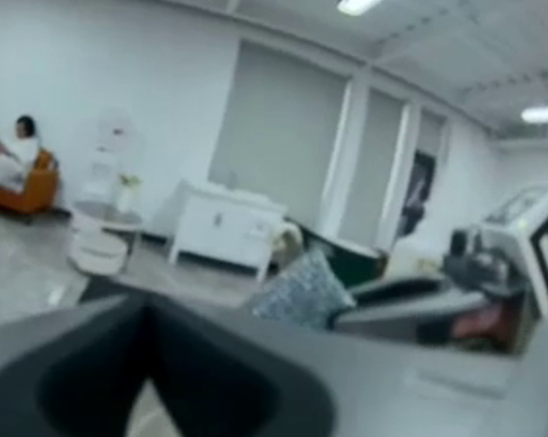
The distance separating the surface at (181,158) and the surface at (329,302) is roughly 2.90 metres.
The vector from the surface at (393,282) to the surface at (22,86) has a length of 3.38 metres.
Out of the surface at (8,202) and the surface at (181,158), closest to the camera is the surface at (8,202).
